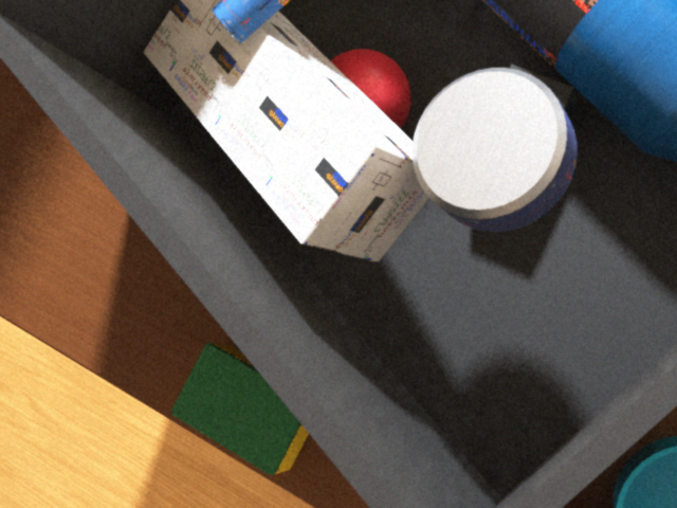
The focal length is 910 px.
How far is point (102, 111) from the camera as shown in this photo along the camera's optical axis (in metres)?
0.53

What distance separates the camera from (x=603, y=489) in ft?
1.93

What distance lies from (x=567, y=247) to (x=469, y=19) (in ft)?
0.58

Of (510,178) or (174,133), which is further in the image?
(174,133)

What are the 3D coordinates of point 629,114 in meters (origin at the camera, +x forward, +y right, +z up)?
(0.548, 0.176, 0.084)

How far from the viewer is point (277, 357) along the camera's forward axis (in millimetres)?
429

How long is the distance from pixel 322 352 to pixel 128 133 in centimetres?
17.3

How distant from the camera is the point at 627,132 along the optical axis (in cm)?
56.3

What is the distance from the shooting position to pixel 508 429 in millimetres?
607

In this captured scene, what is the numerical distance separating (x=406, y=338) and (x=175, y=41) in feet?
0.82

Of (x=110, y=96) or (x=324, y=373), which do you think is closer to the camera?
(x=324, y=373)

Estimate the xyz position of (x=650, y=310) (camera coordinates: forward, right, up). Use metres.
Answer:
(0.592, 0.203, -0.037)

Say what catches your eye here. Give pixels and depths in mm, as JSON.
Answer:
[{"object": "box", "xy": [293, 128], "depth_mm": 519}, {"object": "can", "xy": [495, 149], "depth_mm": 478}, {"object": "sponge", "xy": [239, 410], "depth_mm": 624}]

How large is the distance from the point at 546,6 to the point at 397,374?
0.855 feet

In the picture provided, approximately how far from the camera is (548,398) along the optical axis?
0.60 m

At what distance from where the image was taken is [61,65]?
0.54m

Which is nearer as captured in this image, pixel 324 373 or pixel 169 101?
pixel 324 373

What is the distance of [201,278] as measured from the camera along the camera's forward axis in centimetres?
44.4
